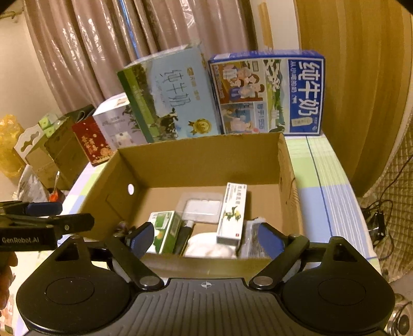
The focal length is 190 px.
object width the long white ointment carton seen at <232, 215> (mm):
39
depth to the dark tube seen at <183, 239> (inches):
13
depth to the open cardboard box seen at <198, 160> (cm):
37
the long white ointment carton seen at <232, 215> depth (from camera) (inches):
12
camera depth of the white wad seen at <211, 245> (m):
0.30
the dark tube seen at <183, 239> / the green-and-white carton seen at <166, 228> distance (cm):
4
